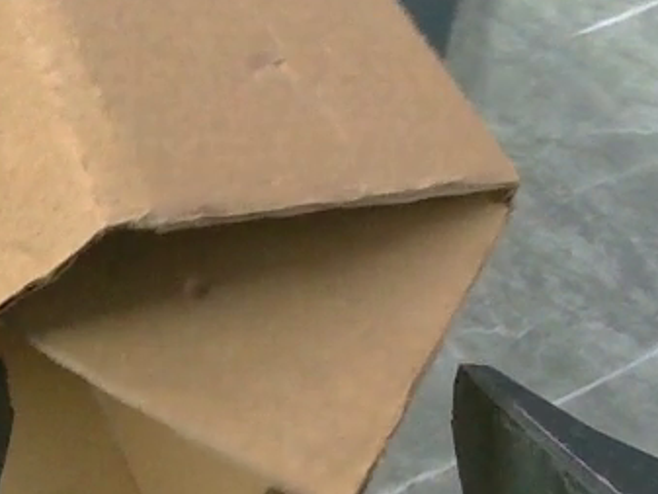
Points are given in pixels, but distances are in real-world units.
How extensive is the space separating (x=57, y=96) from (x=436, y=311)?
59 millimetres

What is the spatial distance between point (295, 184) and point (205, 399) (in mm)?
30

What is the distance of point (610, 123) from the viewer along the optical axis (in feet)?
1.305

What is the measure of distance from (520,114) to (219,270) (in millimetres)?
308

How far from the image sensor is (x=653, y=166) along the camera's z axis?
0.388 meters

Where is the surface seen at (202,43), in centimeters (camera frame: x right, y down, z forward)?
(-1.8, -2.9, 12.1)

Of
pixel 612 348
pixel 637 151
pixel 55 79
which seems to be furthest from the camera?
pixel 637 151

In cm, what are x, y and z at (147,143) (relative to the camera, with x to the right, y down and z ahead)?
(-2.3, -1.3, 10.4)

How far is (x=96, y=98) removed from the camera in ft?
0.345

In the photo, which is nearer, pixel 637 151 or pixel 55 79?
pixel 55 79

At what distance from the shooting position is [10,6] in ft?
0.367

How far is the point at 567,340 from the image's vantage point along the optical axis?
359 millimetres

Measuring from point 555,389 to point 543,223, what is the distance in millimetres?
74

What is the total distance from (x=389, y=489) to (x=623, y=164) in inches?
7.00

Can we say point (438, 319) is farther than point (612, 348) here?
No

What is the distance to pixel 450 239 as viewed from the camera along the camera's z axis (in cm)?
13.0

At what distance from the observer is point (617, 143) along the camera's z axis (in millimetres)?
393

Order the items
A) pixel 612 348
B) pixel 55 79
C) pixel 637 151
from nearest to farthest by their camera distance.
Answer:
pixel 55 79
pixel 612 348
pixel 637 151

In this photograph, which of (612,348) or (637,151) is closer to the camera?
(612,348)

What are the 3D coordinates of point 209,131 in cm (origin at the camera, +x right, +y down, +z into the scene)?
(-1.6, -1.5, 11.1)

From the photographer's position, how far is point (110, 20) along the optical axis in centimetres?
11.5

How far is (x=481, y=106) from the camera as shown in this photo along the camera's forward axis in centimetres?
40.4
